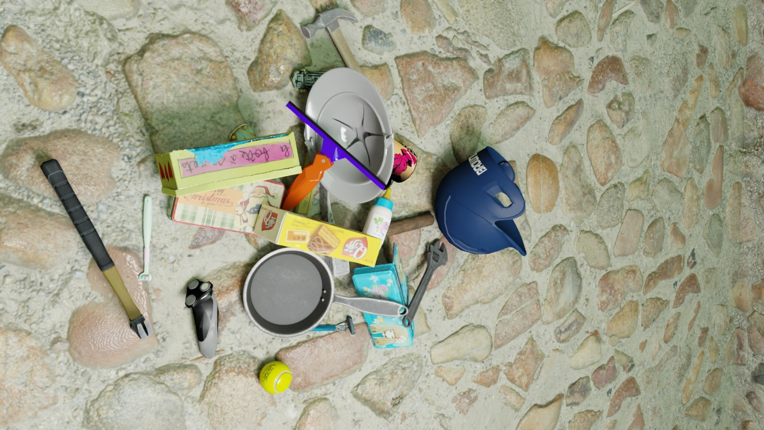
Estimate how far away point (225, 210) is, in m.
1.020
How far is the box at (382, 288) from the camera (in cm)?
127.4
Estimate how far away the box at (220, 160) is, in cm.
95.0
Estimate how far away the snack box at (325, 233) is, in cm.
108.0
